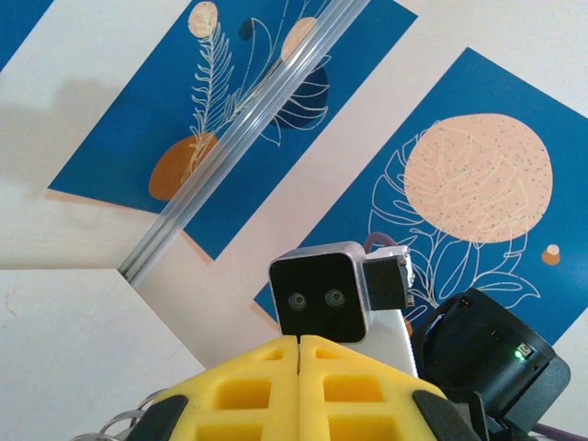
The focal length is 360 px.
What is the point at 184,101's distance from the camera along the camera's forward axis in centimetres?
57.1

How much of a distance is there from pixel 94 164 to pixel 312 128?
15.46 inches

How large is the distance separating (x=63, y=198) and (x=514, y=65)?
77.5cm

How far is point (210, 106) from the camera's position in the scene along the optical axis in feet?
2.055

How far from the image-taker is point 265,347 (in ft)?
0.271

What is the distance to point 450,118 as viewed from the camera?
654mm

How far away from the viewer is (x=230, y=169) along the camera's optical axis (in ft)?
2.429

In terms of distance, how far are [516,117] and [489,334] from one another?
56.6 cm

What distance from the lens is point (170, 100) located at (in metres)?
0.547

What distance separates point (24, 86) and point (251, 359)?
17.38 inches

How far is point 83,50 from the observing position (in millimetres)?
399

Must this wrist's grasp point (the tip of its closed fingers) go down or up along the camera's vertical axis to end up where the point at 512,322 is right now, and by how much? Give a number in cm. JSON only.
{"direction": "down", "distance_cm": 2.2}

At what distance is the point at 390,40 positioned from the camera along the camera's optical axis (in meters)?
0.699

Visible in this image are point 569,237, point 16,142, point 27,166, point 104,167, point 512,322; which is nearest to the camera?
point 512,322

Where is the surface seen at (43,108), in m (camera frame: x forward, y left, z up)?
(0.408, 0.286, 0.127)

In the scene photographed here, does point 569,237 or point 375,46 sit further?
point 375,46

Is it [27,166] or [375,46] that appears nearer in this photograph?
[27,166]

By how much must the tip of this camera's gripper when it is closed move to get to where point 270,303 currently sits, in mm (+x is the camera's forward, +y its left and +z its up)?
(593, 47, -124)

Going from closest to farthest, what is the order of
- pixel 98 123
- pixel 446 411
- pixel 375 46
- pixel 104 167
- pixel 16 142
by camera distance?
pixel 446 411 → pixel 16 142 → pixel 98 123 → pixel 104 167 → pixel 375 46

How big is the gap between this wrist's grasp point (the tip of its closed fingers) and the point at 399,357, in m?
0.085

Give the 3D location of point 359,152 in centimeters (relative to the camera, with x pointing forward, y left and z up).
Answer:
(68.5, -12.3, 12.8)

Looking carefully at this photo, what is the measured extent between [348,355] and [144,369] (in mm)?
530

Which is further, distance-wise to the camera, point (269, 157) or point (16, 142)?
point (269, 157)

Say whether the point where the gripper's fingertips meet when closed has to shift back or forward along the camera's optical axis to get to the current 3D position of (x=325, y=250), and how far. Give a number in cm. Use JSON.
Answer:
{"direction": "forward", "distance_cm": 7.0}

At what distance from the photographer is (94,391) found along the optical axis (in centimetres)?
42.7

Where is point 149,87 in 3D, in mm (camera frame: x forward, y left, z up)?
(501, 203, 184)

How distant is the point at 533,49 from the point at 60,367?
87.4cm
